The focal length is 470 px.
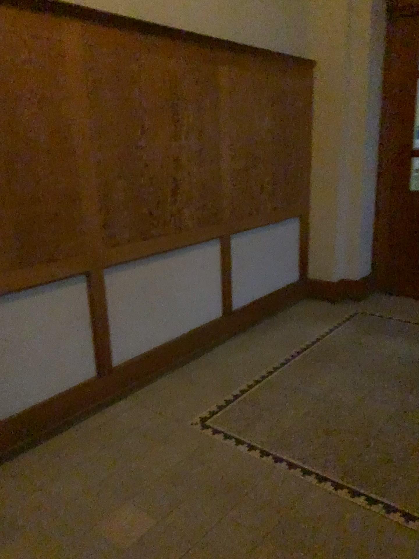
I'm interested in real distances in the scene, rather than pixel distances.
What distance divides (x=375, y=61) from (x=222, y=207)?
2218mm

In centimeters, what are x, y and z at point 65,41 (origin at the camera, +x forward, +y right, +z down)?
(236, -72, -117)

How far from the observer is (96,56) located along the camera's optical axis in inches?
98.7

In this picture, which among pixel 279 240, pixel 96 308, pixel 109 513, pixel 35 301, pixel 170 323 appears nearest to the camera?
pixel 109 513

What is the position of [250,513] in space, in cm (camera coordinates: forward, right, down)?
(201, 18, 103)

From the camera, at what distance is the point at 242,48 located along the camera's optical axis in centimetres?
347

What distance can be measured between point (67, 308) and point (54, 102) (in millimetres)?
1091

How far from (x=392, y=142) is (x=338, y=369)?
2.42m

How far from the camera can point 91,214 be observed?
2.63 m

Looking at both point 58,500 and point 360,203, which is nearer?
point 58,500

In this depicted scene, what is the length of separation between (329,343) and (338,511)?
1834 millimetres

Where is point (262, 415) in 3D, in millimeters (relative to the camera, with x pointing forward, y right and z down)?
(2754, 315, 834)

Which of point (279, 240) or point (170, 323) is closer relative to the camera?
point (170, 323)

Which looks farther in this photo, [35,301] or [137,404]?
[137,404]

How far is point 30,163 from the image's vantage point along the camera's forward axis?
7.56ft

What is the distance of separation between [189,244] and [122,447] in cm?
146

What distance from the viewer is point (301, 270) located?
4734 millimetres

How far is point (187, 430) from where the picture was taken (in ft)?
8.63

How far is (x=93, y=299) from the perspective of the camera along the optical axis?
2748 mm

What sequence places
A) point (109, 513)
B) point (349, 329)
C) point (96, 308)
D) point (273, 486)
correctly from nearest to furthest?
1. point (109, 513)
2. point (273, 486)
3. point (96, 308)
4. point (349, 329)

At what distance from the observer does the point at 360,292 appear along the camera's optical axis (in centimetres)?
476

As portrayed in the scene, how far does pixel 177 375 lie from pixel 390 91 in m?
3.29

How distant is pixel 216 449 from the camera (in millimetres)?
2447
